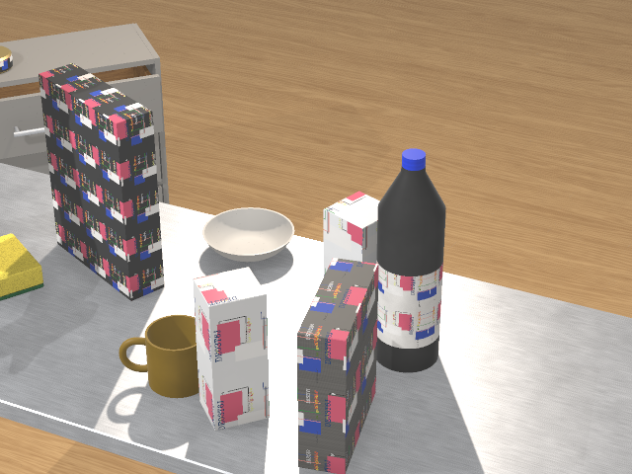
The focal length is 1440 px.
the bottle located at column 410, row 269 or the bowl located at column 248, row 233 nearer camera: bottle
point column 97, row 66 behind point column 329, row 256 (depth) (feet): 4
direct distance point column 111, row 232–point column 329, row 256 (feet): 1
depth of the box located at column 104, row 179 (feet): 7
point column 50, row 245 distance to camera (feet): 7
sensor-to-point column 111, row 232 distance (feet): 7
